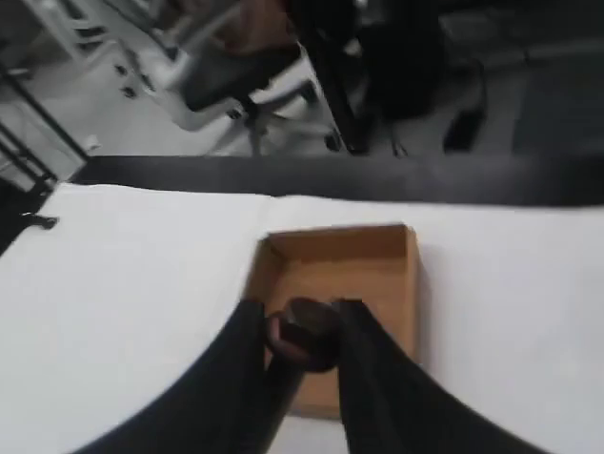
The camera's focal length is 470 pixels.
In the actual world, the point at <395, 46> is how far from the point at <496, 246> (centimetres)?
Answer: 122.4 centimetres
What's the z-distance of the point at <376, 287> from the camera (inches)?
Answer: 17.1 inches
